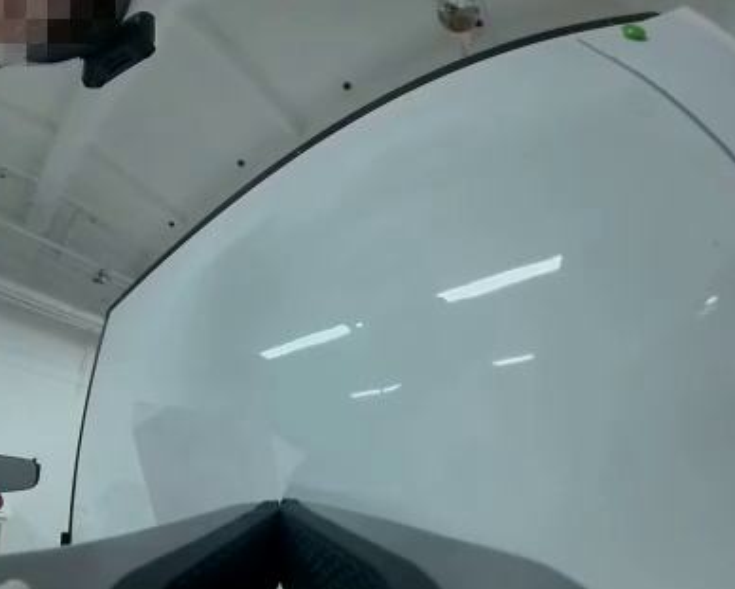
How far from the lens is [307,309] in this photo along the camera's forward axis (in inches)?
9.66

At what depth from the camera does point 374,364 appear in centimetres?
19.7

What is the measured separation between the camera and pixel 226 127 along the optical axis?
6.751 feet

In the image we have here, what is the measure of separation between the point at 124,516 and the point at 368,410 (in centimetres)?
38.0

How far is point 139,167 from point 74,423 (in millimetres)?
2658

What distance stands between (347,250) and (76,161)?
3.107m

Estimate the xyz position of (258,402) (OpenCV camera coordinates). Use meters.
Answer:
(-0.090, 0.091, 0.218)

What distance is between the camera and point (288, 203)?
0.336 metres

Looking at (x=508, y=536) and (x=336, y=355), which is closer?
(x=508, y=536)

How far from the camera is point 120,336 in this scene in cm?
43.7

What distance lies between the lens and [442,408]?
0.166 meters

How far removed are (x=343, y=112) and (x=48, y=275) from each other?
3342 millimetres

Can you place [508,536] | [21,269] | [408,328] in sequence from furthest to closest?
1. [21,269]
2. [408,328]
3. [508,536]

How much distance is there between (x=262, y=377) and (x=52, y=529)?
3.365 meters

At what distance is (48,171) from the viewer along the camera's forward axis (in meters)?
1.581

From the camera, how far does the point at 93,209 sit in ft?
6.818

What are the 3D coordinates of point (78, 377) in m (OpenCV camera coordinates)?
(-2.998, 0.757, 1.922)

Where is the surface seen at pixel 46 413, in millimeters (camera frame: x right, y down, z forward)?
(-3021, 1020, 1450)

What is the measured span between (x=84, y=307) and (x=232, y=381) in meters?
3.412

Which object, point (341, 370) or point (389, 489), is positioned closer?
point (389, 489)

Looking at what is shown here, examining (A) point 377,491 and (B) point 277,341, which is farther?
(B) point 277,341

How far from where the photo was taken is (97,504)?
0.243 meters

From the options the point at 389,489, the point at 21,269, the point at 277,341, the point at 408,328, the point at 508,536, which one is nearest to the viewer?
the point at 508,536
